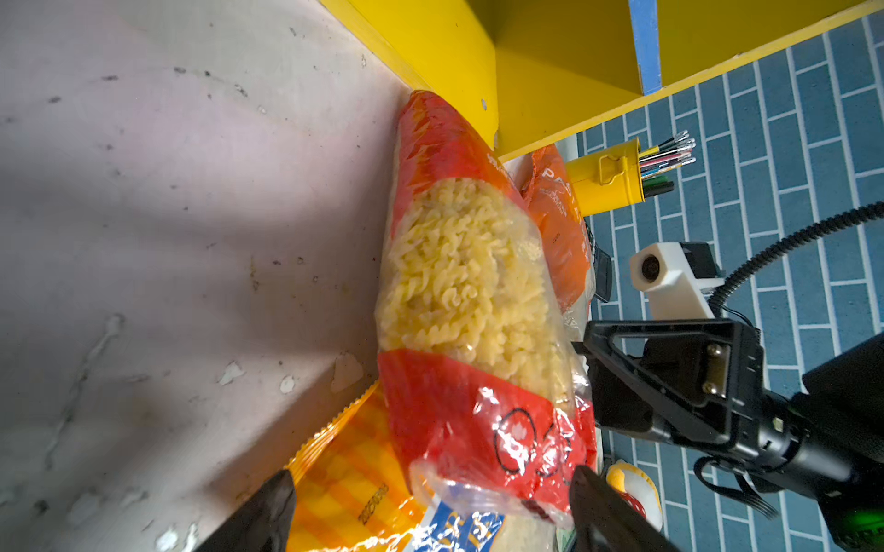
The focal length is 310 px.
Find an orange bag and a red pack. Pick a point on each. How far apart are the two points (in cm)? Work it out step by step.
Orange bag: at (548, 194), depth ≈ 34.9 cm
Red pack: at (486, 389), depth ≈ 10.7 cm
Difference across the image ≈ 18.1 cm
Depth difference = 34.9 − 10.7 = 24.2 cm
Total distance = √(difference across the image² + depth difference²) = √(18.1² + 24.2²) = 30.2 cm
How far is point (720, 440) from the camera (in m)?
0.15
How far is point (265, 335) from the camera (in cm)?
13.1
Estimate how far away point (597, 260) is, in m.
0.60
